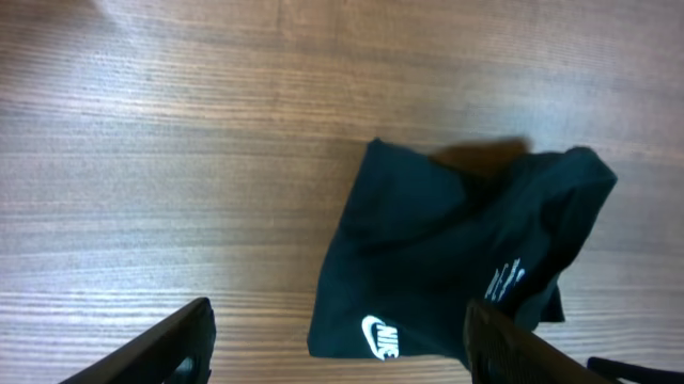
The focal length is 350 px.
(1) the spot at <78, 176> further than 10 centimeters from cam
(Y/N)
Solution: Y
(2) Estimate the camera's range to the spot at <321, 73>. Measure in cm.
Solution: roughly 22.2 centimeters
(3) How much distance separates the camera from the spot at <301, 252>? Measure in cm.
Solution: roughly 25.5 centimeters
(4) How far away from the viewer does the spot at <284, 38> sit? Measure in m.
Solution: roughly 0.212 meters
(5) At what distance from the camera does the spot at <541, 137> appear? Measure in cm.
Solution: roughly 26.1 centimeters
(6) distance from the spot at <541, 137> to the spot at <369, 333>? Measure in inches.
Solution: roughly 7.6 inches
